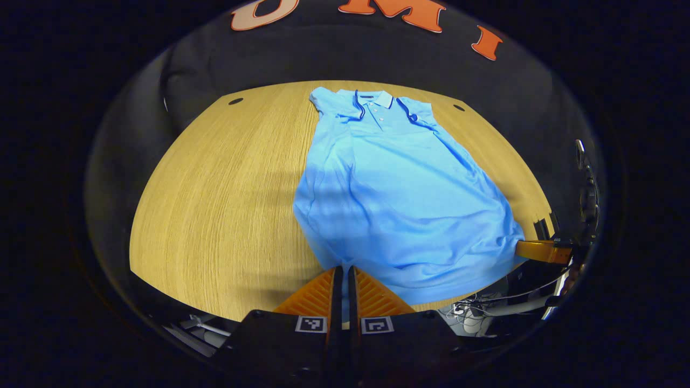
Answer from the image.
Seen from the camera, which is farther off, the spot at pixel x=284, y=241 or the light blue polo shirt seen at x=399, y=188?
light blue polo shirt seen at x=399, y=188
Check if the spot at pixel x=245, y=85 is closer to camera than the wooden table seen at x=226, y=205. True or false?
false
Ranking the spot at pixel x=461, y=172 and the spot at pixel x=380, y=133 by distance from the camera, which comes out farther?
spot at pixel x=380, y=133
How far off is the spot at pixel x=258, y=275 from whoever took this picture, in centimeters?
16
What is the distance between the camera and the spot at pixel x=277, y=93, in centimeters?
45
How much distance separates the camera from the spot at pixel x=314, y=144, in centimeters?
27
